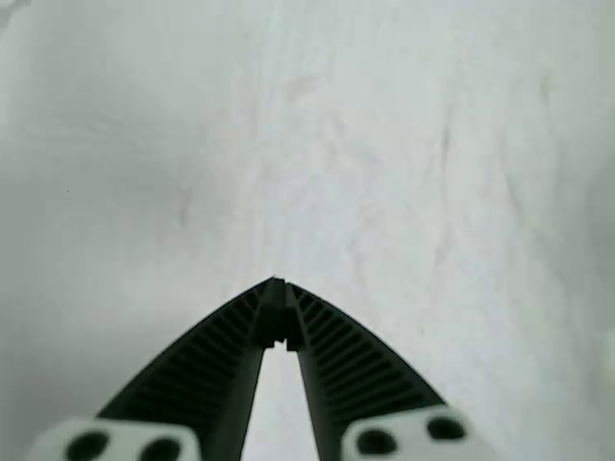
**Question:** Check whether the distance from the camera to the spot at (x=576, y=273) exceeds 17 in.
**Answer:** No.

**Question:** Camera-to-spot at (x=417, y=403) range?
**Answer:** 3.3 in.

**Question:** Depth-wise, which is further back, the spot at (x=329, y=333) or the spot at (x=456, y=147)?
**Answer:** The spot at (x=456, y=147).

